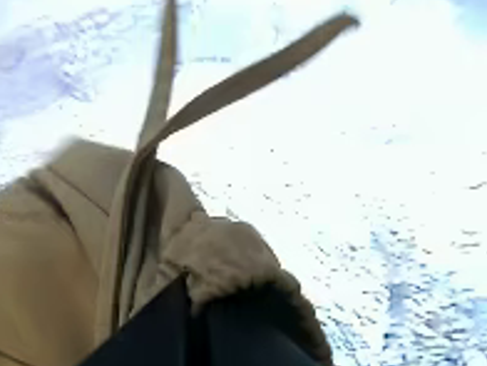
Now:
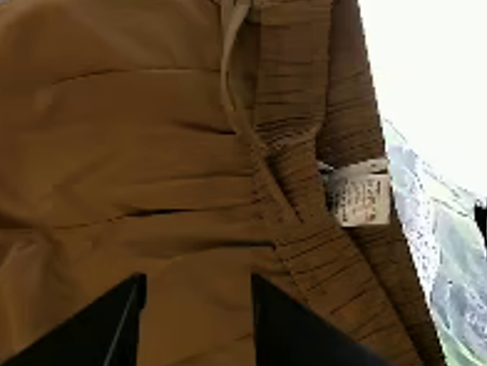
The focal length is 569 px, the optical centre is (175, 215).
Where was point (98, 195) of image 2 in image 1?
out of view
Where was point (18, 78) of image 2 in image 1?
out of view
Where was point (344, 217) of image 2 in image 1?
out of view
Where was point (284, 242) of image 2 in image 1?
out of view
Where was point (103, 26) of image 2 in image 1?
out of view
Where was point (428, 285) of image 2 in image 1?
out of view
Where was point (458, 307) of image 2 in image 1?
out of view
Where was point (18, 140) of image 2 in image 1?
out of view
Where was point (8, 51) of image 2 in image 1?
out of view
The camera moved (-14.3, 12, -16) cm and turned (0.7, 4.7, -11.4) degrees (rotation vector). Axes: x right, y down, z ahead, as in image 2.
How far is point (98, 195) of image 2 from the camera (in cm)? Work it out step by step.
In image 1: out of view, so can't triangulate
Estimated depth ≈ 45.6 cm
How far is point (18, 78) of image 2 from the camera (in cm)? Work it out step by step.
In image 1: out of view, so can't triangulate
Estimated depth ≈ 46.9 cm
